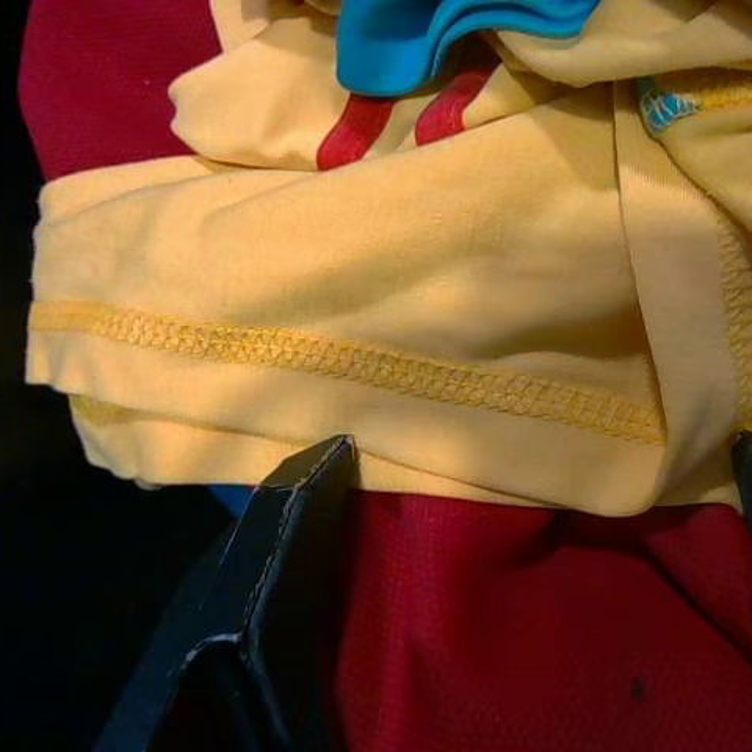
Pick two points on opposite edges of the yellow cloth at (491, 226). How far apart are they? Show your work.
Physical size ≈ 6.8 cm
Endpoints: (491, 77), (491, 500)
Size in the image = 500 − 77 = 423 px
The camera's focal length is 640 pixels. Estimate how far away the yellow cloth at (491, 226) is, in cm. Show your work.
Depth = focal length × physical size ÷ size in the image = 640 × 6.8 ÷ 423 = 10.3 cm
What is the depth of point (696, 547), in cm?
10.4
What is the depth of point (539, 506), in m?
0.11
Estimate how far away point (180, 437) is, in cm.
11.6
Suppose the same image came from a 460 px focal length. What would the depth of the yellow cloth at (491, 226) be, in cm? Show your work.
Depth = focal length × physical size ÷ size in the image = 460 × 6.8 ÷ 423 = 7.4 cm
